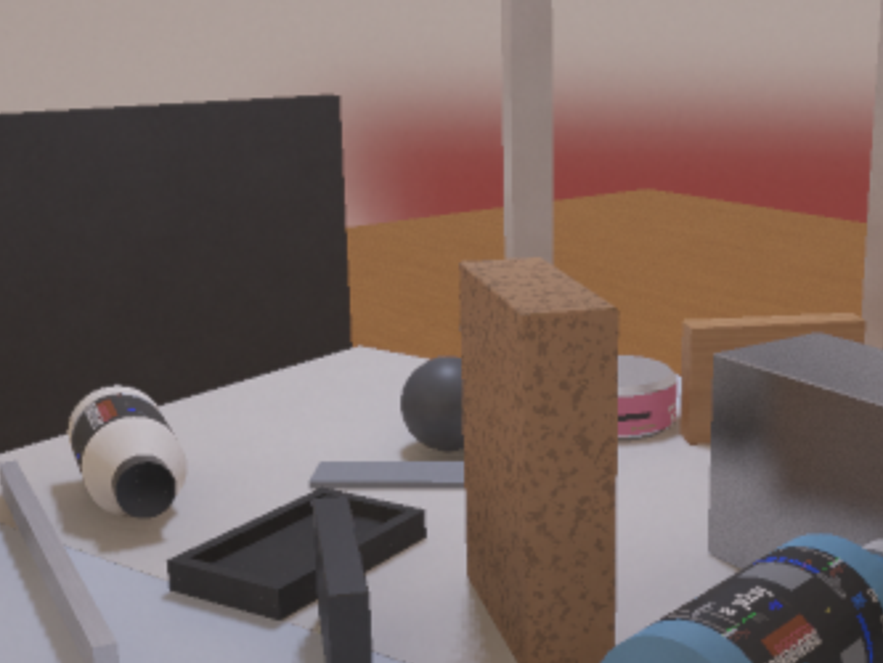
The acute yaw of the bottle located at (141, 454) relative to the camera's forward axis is 19 degrees.
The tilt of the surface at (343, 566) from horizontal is 0 degrees.
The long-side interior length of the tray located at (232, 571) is 98 millimeters.
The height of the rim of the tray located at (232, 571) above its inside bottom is 8 millimeters.
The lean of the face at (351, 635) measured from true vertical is 0 degrees.
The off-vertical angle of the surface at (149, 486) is 0 degrees.
